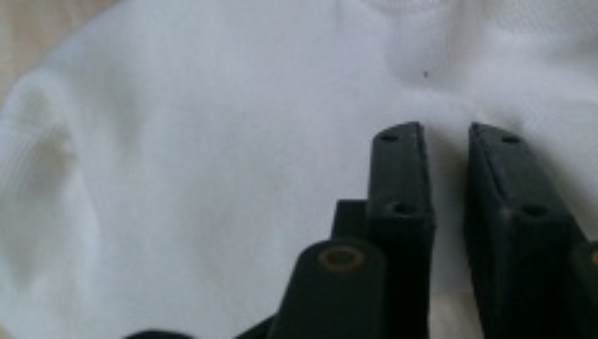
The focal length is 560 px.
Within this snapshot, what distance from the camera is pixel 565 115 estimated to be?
4.06 inches

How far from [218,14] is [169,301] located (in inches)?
2.55

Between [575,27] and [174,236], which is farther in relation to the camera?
[174,236]

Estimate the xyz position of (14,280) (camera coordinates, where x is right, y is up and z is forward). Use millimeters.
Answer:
(-65, -25, 145)

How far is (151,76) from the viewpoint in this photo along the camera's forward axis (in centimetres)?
13.5

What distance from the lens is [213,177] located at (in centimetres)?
12.9

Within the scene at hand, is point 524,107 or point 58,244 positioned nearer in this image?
point 524,107

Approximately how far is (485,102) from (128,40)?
8.6 cm

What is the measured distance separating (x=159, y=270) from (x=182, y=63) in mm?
47

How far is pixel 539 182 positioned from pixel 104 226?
0.100 metres

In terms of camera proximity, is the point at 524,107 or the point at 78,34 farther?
the point at 78,34

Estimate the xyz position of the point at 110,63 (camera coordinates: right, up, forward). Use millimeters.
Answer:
(-44, 25, 139)

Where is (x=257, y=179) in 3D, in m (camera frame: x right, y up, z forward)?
(-0.008, -0.002, 0.126)

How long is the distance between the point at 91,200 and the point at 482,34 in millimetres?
95

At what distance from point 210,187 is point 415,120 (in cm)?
4.9

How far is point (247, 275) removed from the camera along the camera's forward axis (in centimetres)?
12.6

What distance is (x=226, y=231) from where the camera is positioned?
0.418 ft

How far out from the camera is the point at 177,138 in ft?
0.434

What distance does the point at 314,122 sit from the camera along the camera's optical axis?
0.399 ft

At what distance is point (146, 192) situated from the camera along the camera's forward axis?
134 mm

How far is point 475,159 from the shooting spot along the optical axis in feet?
0.279
